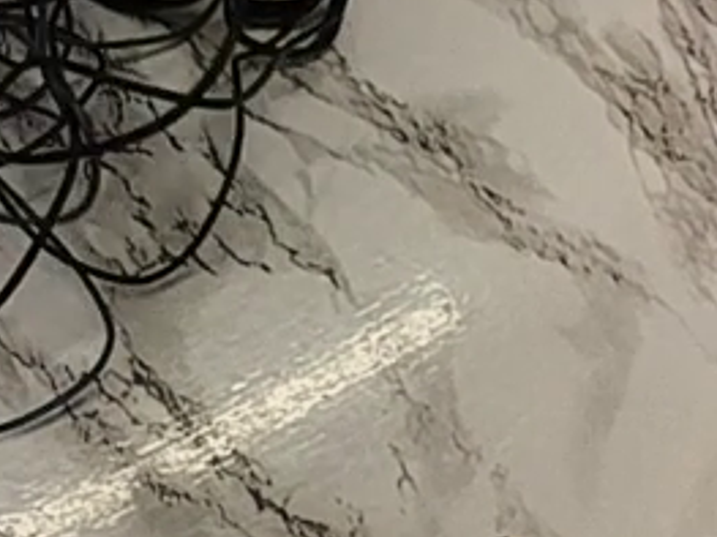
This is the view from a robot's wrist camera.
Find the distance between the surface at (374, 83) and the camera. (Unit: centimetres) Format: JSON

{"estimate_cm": 24}

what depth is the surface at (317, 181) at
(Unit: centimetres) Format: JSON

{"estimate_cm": 23}

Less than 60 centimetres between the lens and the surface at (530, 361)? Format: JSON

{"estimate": true}

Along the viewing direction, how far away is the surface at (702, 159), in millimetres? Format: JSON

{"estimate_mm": 259}

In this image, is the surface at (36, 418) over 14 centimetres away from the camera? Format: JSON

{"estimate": true}

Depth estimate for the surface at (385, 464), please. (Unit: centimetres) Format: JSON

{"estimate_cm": 22}

